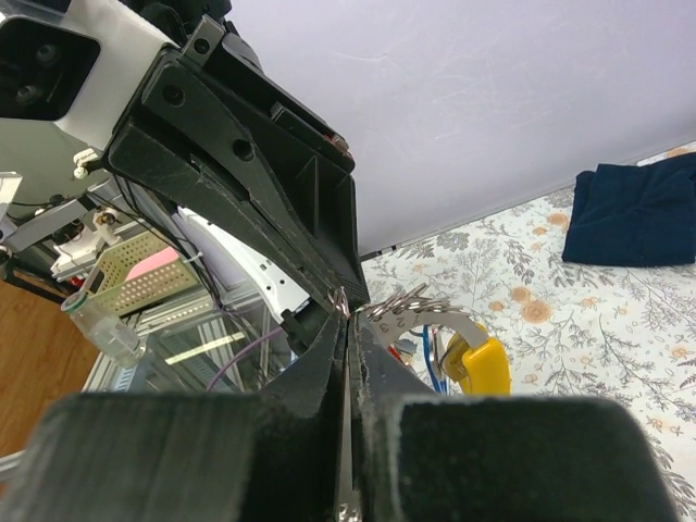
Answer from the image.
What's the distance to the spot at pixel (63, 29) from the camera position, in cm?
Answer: Estimated at 14.8 centimeters.
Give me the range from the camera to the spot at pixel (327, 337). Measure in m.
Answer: About 0.114 meters.
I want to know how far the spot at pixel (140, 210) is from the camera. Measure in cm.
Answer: Estimated at 75.4 centimeters.
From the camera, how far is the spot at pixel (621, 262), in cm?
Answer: Depth: 58.7 centimeters.
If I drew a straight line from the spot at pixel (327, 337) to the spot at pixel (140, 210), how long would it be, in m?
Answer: My estimate is 0.749 meters.
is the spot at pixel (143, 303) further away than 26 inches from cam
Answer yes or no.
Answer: Yes.
